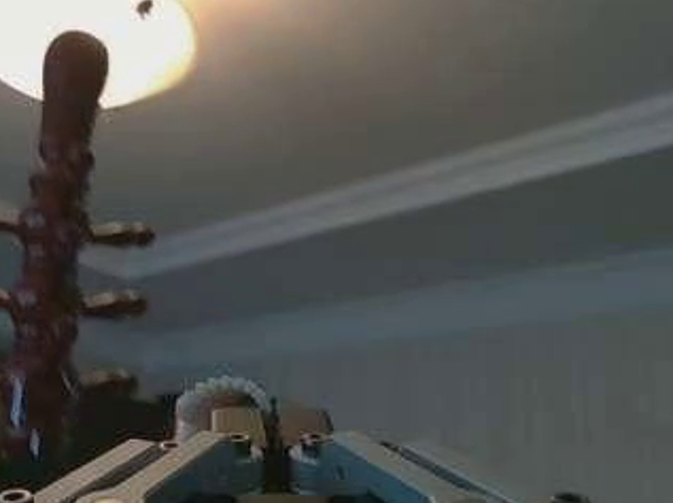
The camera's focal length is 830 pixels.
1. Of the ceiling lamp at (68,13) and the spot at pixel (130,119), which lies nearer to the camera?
ceiling lamp at (68,13)
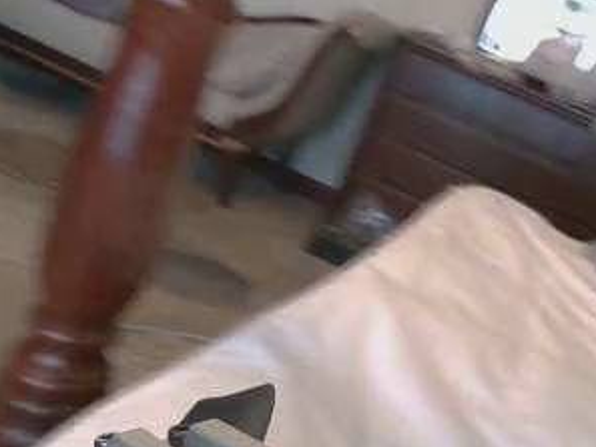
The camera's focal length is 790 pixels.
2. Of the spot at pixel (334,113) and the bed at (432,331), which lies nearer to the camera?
bed at (432,331)
